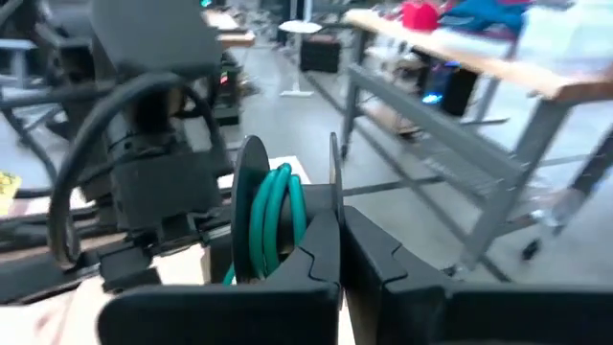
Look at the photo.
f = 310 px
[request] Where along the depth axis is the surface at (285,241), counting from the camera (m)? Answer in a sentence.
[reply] The surface at (285,241) sits about 0.11 meters away.
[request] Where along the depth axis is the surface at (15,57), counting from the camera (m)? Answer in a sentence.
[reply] The surface at (15,57) sits about 1.93 meters away.
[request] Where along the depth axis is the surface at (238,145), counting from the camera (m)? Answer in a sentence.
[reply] The surface at (238,145) sits about 2.49 meters away.
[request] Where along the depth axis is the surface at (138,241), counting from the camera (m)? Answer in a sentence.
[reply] The surface at (138,241) sits about 0.20 meters away.
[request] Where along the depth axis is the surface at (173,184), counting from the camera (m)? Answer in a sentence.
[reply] The surface at (173,184) sits about 0.19 meters away.
